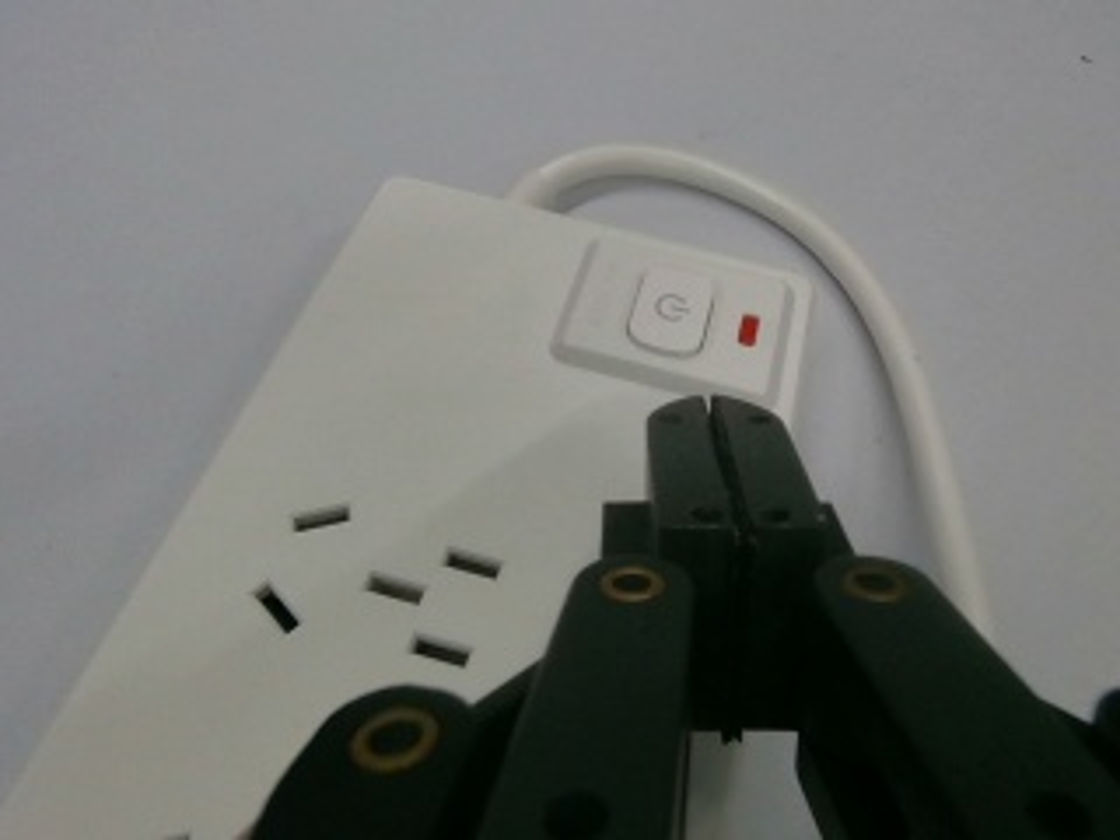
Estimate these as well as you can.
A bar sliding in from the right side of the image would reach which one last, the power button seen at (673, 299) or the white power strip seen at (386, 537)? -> the white power strip
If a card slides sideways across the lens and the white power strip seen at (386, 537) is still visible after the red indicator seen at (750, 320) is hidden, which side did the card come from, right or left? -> right
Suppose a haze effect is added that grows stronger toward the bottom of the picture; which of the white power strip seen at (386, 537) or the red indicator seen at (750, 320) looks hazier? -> the white power strip
